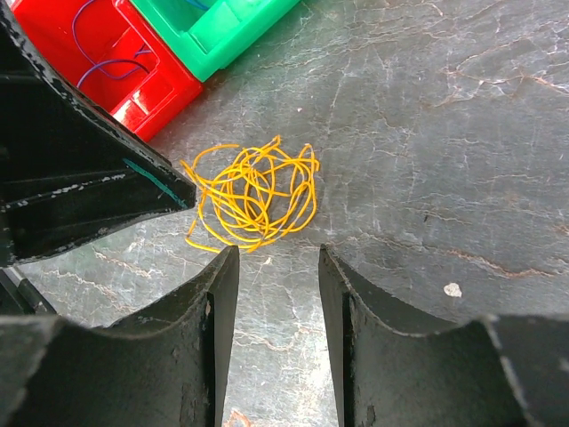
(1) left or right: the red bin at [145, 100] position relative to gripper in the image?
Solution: Left
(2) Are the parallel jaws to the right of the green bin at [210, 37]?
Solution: Yes
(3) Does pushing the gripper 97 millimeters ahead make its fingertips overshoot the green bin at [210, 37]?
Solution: No
